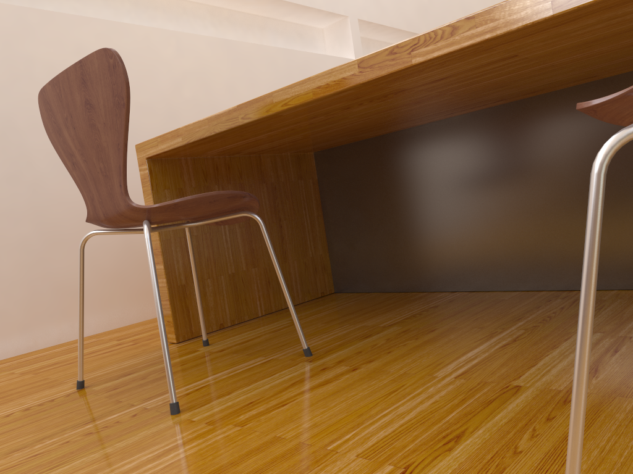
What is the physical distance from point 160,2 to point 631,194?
2.22 meters

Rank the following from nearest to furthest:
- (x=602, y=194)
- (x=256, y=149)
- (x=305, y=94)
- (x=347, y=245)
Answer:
(x=602, y=194)
(x=305, y=94)
(x=256, y=149)
(x=347, y=245)

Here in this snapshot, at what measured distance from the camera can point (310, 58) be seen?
9.95 feet

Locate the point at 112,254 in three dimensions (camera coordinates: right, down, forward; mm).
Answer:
(-789, 68, 2117)

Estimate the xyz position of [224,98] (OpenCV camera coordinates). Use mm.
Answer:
(-434, -651, 2573)

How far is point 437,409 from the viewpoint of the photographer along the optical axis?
842 mm

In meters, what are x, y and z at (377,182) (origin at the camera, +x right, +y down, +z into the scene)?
(0.22, -0.19, 1.95)

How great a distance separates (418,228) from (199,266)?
0.74 meters

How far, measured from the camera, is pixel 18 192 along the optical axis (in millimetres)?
1891

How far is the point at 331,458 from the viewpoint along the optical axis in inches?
28.8

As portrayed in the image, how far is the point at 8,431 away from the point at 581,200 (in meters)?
1.46

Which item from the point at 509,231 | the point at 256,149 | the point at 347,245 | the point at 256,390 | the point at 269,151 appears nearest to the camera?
the point at 256,390

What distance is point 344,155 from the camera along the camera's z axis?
6.67 feet

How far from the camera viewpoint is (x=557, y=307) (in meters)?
1.37

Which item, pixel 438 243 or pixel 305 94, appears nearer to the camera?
pixel 305 94

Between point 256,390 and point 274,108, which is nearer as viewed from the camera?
point 256,390

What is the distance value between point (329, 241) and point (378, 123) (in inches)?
25.4

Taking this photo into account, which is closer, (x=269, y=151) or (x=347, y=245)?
(x=269, y=151)

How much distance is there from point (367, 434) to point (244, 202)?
62 centimetres

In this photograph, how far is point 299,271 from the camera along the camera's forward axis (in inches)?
79.8

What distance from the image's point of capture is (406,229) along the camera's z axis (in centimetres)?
189

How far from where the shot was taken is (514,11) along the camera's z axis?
84 centimetres

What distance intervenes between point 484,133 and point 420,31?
99.9 inches
